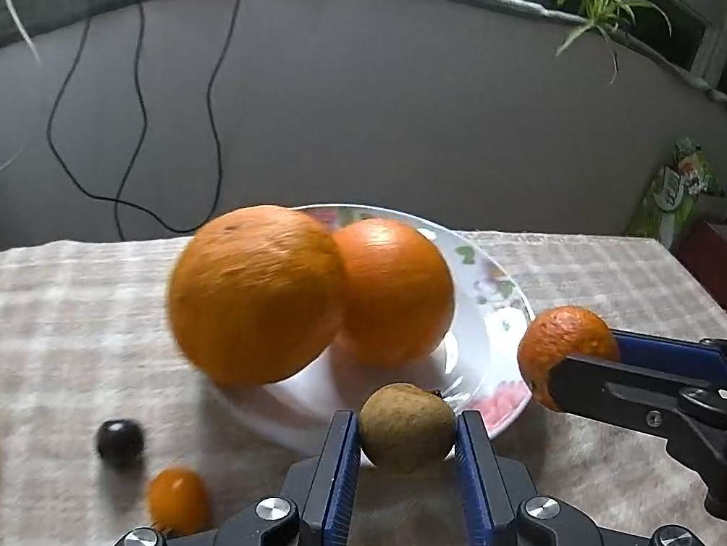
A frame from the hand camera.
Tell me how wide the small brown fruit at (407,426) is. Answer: 1.0 inches or so.
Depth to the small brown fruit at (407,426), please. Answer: I'd say 4.3 inches.
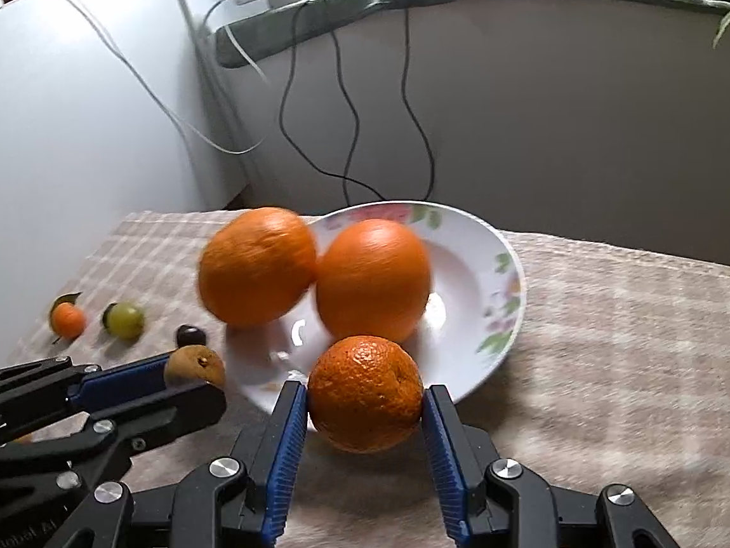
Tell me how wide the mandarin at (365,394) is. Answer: 1.4 inches or so.
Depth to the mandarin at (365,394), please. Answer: I'd say 4.4 inches.
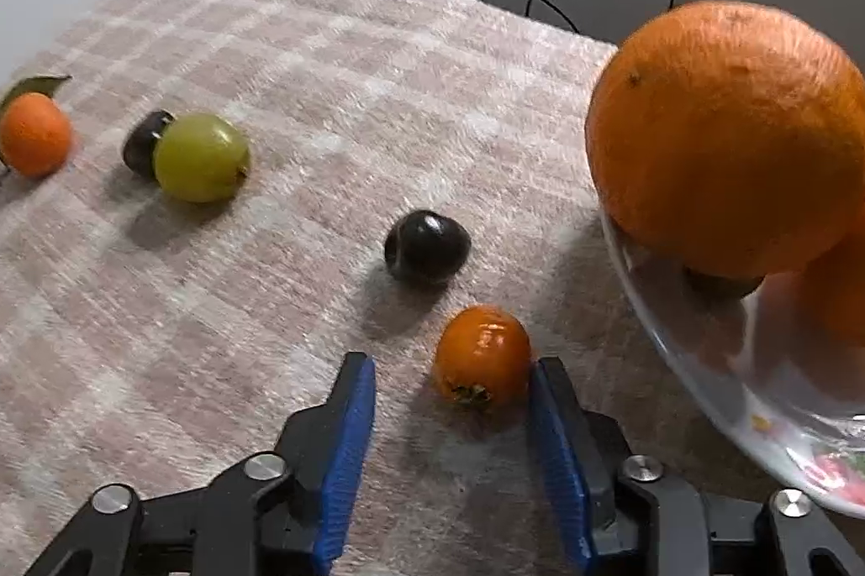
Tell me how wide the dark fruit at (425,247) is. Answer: 0.9 inches or so.
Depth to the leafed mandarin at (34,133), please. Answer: I'd say 6.4 inches.
